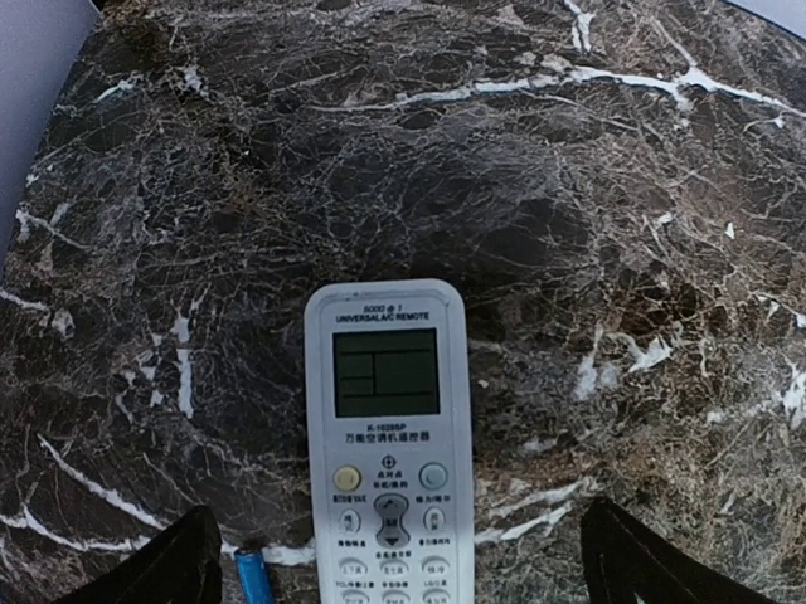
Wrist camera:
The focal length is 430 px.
If the two objects switched spots, which would shift right in the camera's view, the white remote control or the blue battery located at x=249, y=563? -> the blue battery
Pushing the white remote control away from the blue battery located at x=249, y=563: right or left, camera view? -> right
